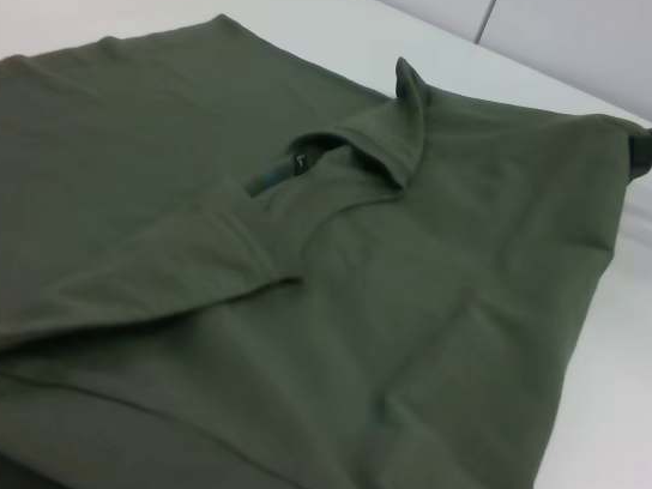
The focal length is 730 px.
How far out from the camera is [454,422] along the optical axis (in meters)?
0.31

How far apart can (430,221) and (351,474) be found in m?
0.23

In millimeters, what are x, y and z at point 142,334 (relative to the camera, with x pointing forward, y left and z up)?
(293, 74, -37)

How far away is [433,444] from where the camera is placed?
11.56 inches

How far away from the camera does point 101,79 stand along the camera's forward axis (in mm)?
512

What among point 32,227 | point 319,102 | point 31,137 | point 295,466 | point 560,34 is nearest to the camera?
point 295,466

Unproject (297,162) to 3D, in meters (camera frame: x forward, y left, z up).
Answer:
(0.472, 0.018, 0.053)

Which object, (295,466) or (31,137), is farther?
(31,137)

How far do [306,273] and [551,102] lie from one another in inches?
19.84

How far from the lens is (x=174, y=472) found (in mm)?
241

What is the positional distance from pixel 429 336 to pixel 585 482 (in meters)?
0.09

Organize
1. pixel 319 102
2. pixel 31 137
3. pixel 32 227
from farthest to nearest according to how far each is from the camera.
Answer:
pixel 319 102 > pixel 31 137 > pixel 32 227

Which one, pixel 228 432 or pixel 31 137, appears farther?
pixel 31 137

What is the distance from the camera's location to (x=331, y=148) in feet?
1.65

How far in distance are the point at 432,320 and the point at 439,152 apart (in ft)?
0.70

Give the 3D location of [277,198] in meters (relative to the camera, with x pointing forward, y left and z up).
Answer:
(0.429, 0.029, 0.027)

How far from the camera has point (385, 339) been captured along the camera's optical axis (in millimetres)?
348

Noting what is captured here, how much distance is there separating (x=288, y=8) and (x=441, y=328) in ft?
1.77

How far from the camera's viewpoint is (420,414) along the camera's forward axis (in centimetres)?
30.7

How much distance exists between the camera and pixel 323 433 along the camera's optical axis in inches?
11.08

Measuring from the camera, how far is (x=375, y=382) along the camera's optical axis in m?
0.32

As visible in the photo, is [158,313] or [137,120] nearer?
[158,313]

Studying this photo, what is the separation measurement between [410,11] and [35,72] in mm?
569
